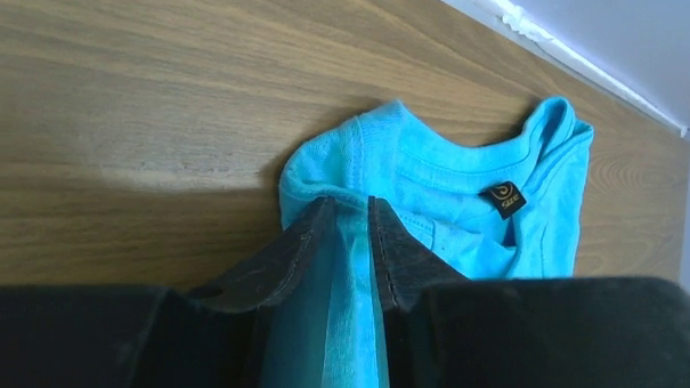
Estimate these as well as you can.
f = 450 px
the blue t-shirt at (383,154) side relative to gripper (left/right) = Right.
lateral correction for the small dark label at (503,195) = Right.
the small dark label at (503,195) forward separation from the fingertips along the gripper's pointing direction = 41mm.
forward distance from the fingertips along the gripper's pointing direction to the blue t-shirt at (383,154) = 19mm.
